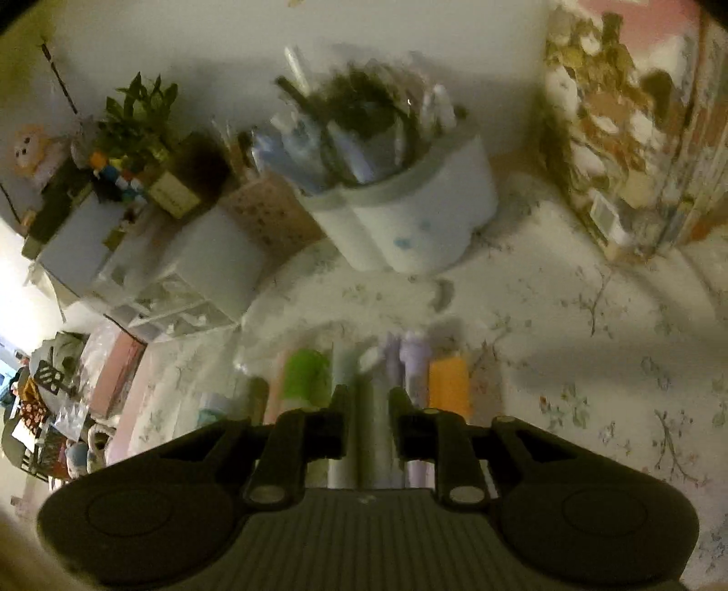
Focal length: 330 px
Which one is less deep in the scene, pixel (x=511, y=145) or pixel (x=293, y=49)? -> Going with pixel (x=293, y=49).
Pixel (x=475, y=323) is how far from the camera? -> 217 millimetres from the camera.
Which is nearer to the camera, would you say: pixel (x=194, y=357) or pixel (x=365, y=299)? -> Pixel (x=365, y=299) is closest.
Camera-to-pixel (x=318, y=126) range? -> Looks like 194 millimetres.
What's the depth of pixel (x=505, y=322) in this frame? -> Roughly 206 millimetres from the viewpoint.
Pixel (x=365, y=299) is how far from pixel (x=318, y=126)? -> I get 142 millimetres.
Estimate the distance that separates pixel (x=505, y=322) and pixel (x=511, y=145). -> Around 203 millimetres, point to point.
